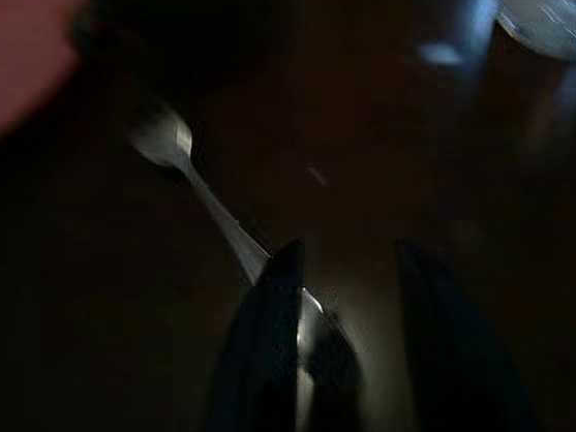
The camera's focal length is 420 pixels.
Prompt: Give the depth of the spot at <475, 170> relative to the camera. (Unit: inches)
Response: 6.4 inches

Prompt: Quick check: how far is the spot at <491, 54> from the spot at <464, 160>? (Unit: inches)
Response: 3.0 inches

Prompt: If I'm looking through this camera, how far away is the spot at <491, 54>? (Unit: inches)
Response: 8.0 inches

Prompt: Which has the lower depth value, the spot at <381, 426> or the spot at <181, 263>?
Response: the spot at <381, 426>

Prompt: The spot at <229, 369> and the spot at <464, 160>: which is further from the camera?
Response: the spot at <464, 160>

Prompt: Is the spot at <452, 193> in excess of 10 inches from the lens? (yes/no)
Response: no

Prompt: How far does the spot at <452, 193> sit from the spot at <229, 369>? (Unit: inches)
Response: 4.6 inches

